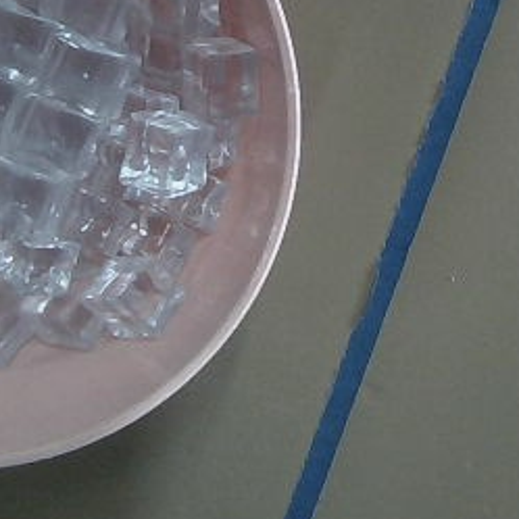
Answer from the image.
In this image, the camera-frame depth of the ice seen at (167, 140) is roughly 0.318 meters.
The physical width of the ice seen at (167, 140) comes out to 0.026 meters.
